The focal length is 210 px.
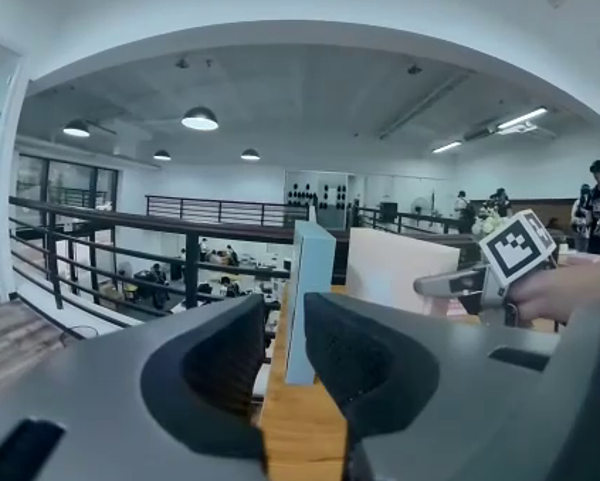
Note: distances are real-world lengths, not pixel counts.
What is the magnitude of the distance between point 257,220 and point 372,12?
650.5 cm

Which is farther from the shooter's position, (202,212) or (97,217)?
(202,212)

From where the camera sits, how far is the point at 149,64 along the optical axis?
87.86 inches

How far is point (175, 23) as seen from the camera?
2.418 ft

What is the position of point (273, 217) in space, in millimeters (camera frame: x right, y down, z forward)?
(-888, -737, 7036)

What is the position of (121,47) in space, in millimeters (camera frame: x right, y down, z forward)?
(-1197, -1221, 760)

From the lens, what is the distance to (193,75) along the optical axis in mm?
2820

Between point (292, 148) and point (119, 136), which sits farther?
point (292, 148)

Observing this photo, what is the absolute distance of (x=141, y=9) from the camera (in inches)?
27.15

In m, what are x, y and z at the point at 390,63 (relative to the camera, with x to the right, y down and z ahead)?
(1.532, -2.699, 2.534)

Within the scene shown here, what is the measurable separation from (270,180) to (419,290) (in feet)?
22.324

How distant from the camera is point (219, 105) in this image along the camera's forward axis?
4130 mm

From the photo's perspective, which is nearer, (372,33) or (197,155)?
(372,33)

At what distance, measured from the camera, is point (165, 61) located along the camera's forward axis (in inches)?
88.78

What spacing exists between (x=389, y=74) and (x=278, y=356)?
4.196 m

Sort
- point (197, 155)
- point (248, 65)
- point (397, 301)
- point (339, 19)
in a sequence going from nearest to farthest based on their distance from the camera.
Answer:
1. point (397, 301)
2. point (339, 19)
3. point (248, 65)
4. point (197, 155)

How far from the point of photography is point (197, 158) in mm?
5951

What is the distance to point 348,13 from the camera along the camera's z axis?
755 mm

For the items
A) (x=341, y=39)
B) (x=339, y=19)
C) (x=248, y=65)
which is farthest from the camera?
(x=248, y=65)

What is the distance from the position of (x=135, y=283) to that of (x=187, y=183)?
638.5 cm

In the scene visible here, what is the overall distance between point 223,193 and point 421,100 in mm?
6155

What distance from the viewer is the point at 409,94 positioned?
3441mm

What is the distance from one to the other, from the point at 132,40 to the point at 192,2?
47.5 centimetres
